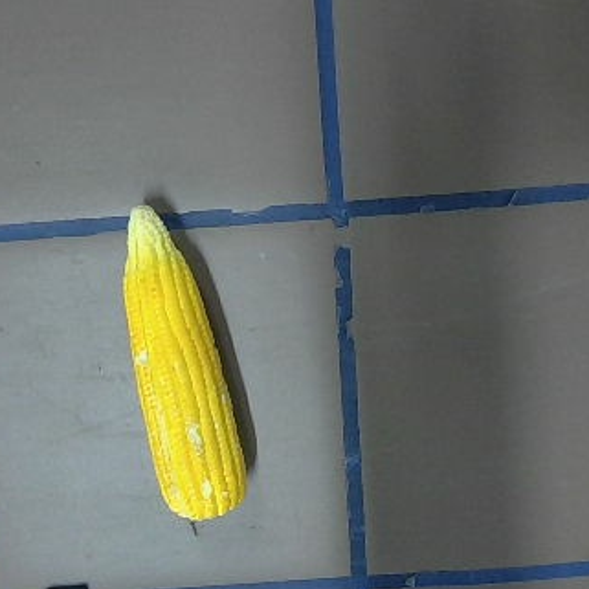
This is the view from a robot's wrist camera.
the corn at 186,402 width across (millimeters): 48
the corn at 186,402 maximum length (millimeters): 190
the corn at 186,402 distance to camera (millimeters): 495
